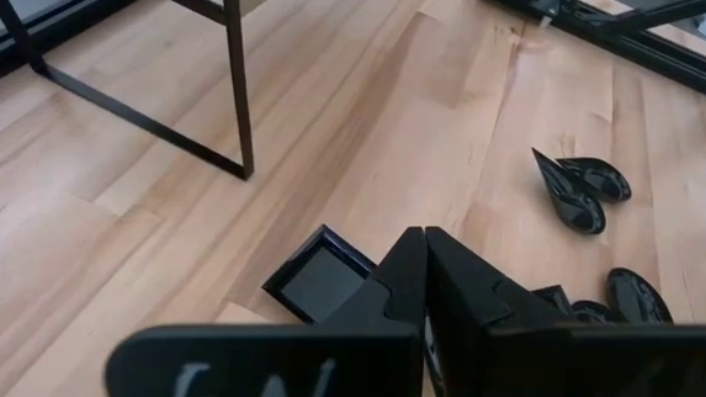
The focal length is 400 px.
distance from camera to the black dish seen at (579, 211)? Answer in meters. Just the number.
0.363

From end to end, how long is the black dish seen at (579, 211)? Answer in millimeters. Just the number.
83

